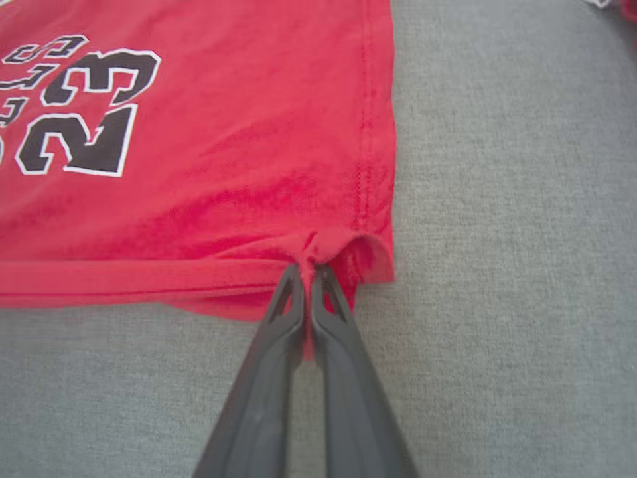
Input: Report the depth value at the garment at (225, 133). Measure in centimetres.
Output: Roughly 18.3 centimetres.
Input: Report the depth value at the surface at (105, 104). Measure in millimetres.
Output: 202 millimetres.
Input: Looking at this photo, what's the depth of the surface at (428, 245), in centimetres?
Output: The depth is 15.1 centimetres.
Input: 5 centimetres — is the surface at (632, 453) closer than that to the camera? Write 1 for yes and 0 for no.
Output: 0
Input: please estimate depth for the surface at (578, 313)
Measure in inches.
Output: Around 5.3 inches.
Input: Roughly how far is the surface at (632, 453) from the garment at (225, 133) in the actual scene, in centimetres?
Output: It's about 23.6 centimetres.
